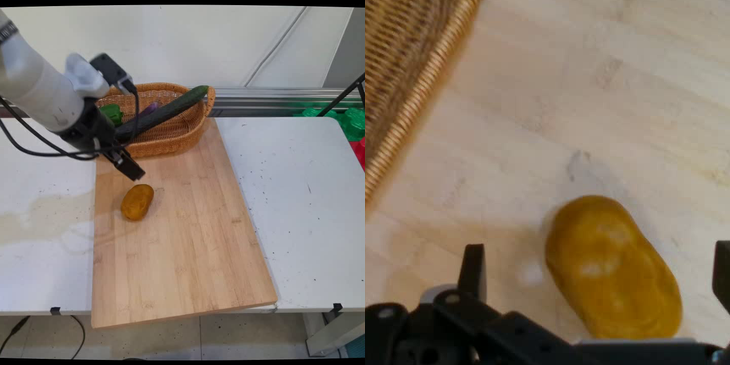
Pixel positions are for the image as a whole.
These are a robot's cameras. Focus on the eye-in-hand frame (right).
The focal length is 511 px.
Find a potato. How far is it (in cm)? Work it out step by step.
Position in the image: (612, 267)
Endpoints: (569, 304), (652, 246)
Apparent size = √((652 - 569)² + (304 - 246)²) = 101 px
Real size ≈ 5.7 cm
Depth = focal length · real size / apparent size = 511 · 5.7 / 101 = 28.8 cm
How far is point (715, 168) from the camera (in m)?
0.334
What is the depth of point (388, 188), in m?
0.357
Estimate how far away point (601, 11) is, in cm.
35.7
